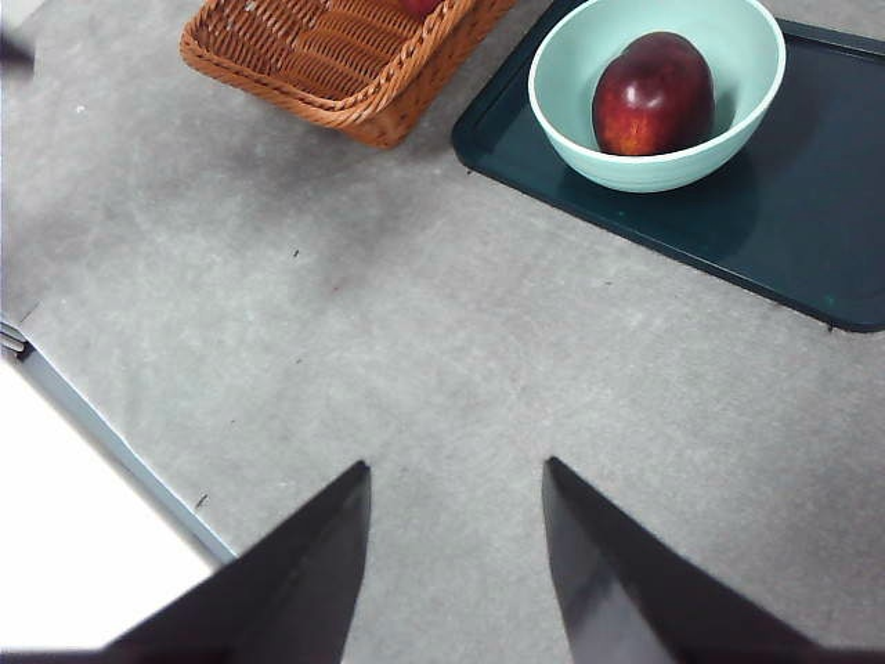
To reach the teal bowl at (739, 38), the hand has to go right.
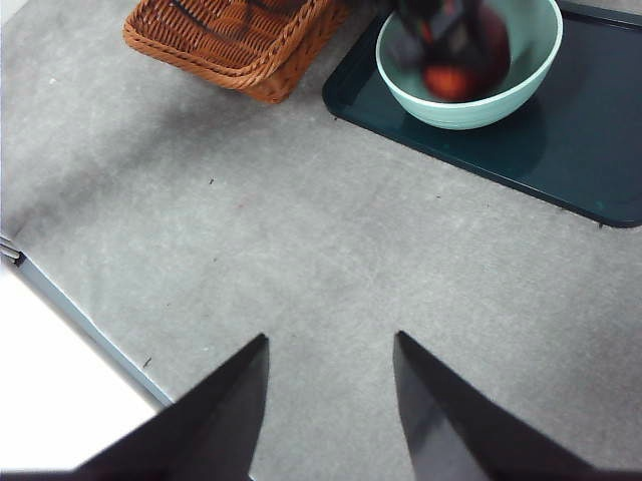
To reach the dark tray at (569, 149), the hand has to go right.
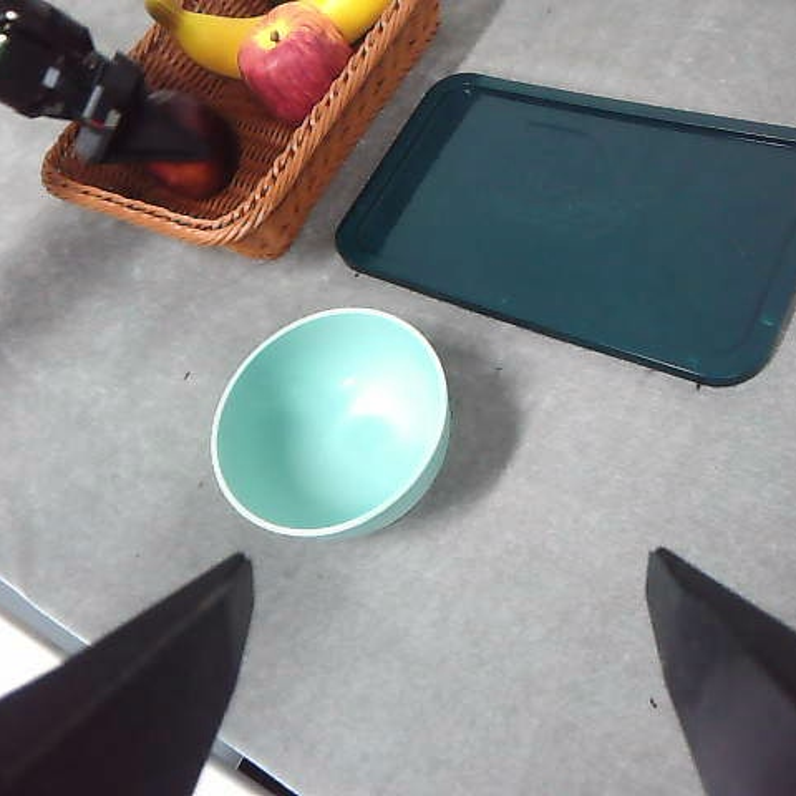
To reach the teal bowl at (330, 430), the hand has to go left.
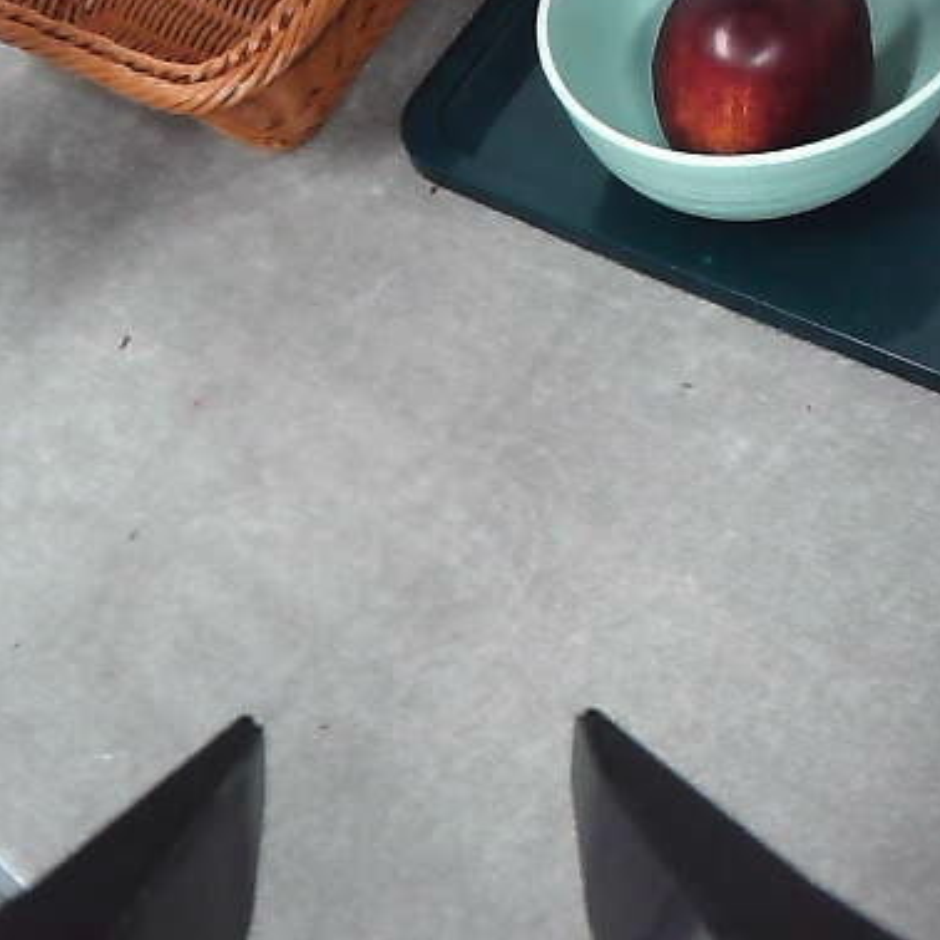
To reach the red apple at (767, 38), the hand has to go right.
